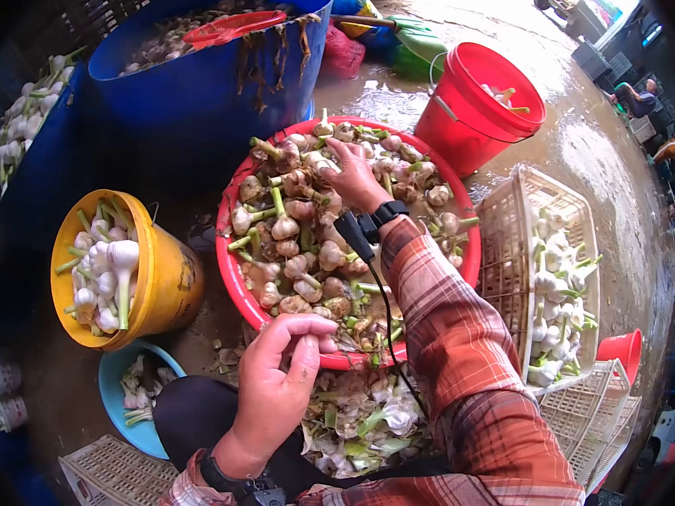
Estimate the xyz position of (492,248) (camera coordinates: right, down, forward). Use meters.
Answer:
(0.419, -0.014, 0.615)

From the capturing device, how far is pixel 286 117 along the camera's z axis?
578 millimetres

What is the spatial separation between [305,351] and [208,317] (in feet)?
1.796

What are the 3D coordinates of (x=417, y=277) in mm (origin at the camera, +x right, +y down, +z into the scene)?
(90, 28, 281)

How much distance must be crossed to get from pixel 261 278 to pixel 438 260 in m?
0.368

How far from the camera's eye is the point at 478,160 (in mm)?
703

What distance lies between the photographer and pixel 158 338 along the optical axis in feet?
1.894

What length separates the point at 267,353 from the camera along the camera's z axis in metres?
0.194

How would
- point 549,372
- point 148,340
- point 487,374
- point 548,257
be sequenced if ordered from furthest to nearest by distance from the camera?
1. point 148,340
2. point 548,257
3. point 549,372
4. point 487,374

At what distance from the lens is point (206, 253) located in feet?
2.273

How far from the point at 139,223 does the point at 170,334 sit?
1.306 ft

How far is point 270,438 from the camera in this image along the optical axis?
6.57 inches

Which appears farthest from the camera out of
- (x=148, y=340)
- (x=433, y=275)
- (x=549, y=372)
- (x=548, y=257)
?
(x=148, y=340)

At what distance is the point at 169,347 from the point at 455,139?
0.992 meters

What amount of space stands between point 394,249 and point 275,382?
0.667 feet

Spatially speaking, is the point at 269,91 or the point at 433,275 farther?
the point at 269,91

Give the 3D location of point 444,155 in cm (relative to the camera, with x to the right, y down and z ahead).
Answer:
(34.2, -31.1, 74.1)

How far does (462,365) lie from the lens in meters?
0.198

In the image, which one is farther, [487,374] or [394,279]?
[394,279]

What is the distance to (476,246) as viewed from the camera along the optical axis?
1.858ft

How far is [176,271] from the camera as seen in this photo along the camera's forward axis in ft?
1.518

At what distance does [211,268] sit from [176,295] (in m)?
0.226

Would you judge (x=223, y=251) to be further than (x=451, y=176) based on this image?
No
